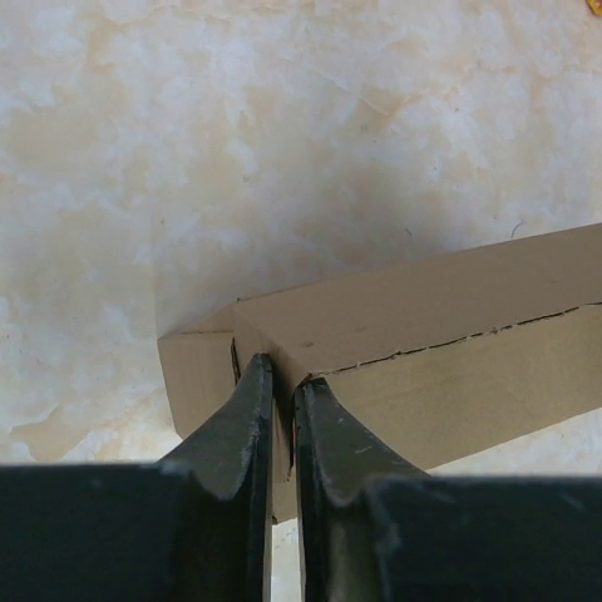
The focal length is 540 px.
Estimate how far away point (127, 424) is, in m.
0.33
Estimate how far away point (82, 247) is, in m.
0.33
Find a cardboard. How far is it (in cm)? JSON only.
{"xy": [538, 314], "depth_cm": 16.8}
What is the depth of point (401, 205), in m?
0.41
